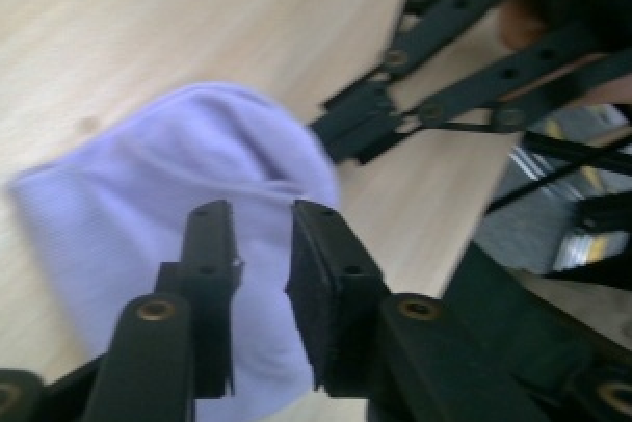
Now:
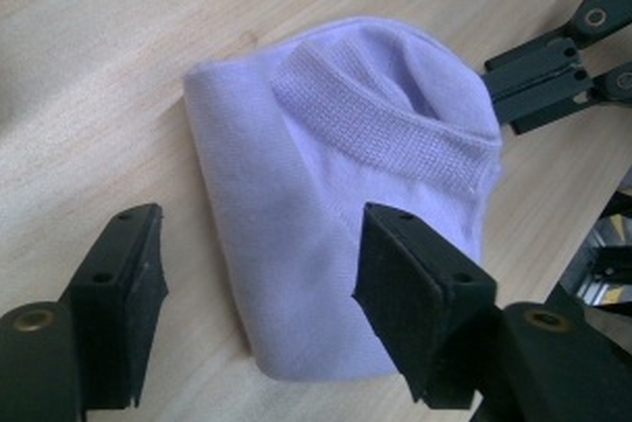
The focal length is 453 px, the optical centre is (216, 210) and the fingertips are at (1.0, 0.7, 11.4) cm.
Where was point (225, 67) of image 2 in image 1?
[33, 180]
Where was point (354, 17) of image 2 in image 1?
[188, 85]
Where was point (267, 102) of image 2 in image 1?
[77, 204]
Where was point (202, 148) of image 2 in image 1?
[39, 248]
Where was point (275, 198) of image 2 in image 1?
[106, 285]
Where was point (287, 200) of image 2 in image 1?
[119, 284]
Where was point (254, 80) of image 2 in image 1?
[64, 185]
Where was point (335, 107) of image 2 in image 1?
[158, 187]
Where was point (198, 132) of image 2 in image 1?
[32, 234]
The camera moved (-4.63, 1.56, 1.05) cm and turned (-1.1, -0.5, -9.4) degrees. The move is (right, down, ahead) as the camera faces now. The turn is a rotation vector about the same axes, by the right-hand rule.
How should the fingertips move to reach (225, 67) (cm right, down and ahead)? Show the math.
Same point in image 1: (33, 180)
Lens distortion: small
Corrected for the turn = (33, 180) rotated by (1.1, 0.5, 9.4) degrees = (45, 142)
Shift in x = 45 − 225 = -180 px
Pixels from centre = 45 − 216 = -171 px
Depth = (focal length × move right − pixels from centre × move ahead) ÷ shift = (453 × (-4.63) − (-171) × 1.05) ÷ (-180) = (-2097.39 − (-179.55)) ÷ (-180) = -1917.84 ÷ (-180) = 10.7 cm
Right of the camera = (x − centre x) × depth ÷ focal length = (225 − 216) × 10.7 ÷ 453 = 0.2 cm
Down from the camera = (y − centre y) × depth ÷ focal length = (67 − 210) × 10.7 ÷ 453 = -3.4 cm
From the fingertips = (right, down, depth) − fingertips = (0.2, -3.4, 10.7) − (1.0, 0.7, 11.4) = (-0.8, -4.1, -0.7) cm
Would the fingertips close on that exact spot? no
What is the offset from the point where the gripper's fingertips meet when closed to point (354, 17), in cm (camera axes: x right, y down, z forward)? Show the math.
Same point in image 1: (188, 85)
Lens distortion: small
Corrected for the turn = (188, 85) rotated by (1.1, 0.5, 9.4) degrees = (213, 73)
Shift in x = 213 − 354 = -141 px
Pixels from centre = 213 − 216 = -3 px
Depth = (focal length × move right − pixels from centre × move ahead) ÷ shift = (453 × (-4.63) − (-3) × 1.05) ÷ (-141) = (-2097.39 − (-3.15)) ÷ (-141) = -2094.24 ÷ (-141) = 14.9 cm
Right of the camera = (x − centre x) × depth ÷ focal length = (354 − 216) × 14.9 ÷ 453 = 4.5 cm
Down from the camera = (y − centre y) × depth ÷ focal length = (17 − 210) × 14.9 ÷ 453 = -6.3 cm
From the fingertips = (right, down, depth) − fingertips = (4.5, -6.3, 14.9) − (1.0, 0.7, 11.4) = (3.5, -7.0, 3.5) cm
Would the fingertips close on that exact spot? no
